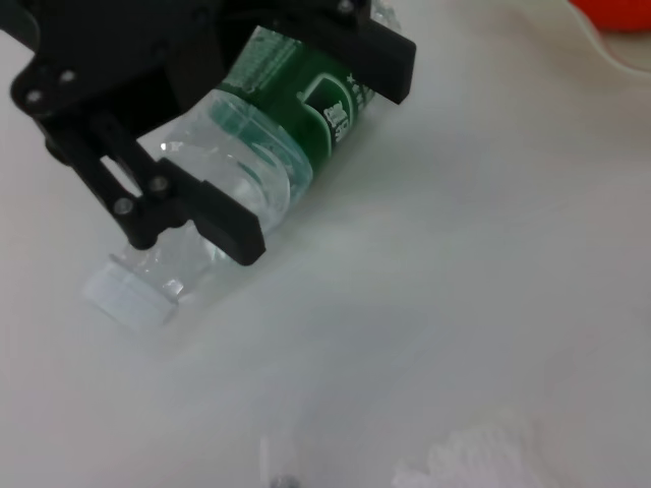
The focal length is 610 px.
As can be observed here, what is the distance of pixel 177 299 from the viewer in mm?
246

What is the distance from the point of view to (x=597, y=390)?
0.708ft

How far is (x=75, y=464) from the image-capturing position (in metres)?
0.248

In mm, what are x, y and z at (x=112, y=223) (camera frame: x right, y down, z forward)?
(-109, -11, 308)

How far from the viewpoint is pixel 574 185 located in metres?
0.257

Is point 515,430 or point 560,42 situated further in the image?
point 560,42

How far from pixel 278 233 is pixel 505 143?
0.109 meters

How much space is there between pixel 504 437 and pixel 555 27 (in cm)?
19.5

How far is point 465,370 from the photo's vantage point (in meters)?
0.230

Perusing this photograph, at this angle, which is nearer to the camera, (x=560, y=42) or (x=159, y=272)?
(x=159, y=272)

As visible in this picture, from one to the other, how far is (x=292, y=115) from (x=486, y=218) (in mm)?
91

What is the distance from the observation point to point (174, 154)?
0.243 m

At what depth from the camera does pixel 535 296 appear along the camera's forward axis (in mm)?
237

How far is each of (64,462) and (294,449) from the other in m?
0.096

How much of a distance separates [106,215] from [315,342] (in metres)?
0.135

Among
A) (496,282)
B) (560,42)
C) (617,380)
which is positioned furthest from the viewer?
(560,42)

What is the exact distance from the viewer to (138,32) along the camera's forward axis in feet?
0.519

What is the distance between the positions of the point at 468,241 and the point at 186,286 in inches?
4.58

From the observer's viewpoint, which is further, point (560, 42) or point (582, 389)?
point (560, 42)

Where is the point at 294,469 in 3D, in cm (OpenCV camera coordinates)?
(-1.4, 8.2, 22.7)

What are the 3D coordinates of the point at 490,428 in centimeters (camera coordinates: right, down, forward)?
(5.6, 6.4, 21.8)

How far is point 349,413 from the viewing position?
0.762 feet

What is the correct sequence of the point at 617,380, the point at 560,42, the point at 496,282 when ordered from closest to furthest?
the point at 617,380, the point at 496,282, the point at 560,42
